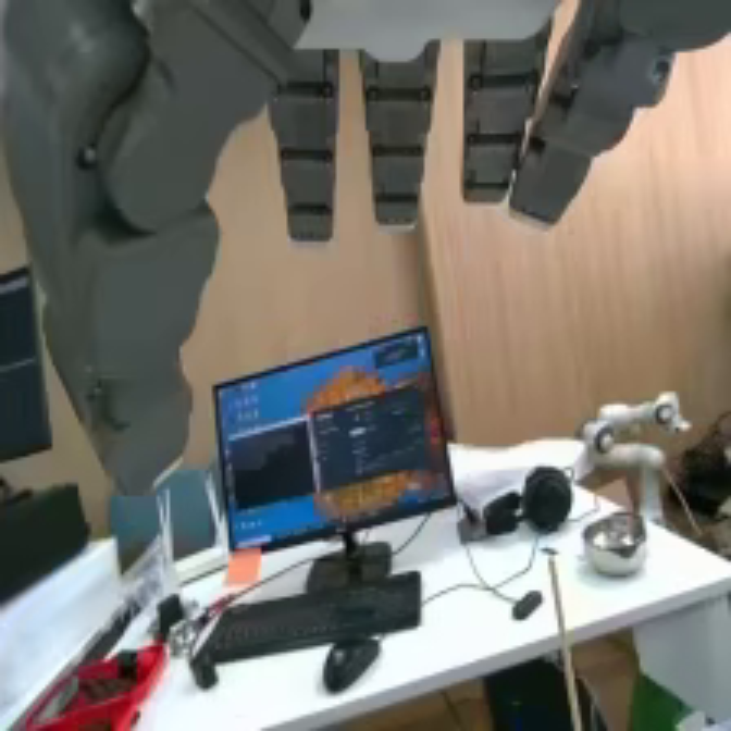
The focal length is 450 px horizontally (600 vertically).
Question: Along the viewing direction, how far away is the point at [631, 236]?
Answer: I'd say 2.71m.

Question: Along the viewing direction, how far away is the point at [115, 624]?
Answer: I'd say 1.19m.

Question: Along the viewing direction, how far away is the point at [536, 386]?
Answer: I'd say 2.62m.

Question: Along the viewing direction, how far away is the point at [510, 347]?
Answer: I'd say 2.60m.

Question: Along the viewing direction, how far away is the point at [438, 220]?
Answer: I'd say 2.59m.

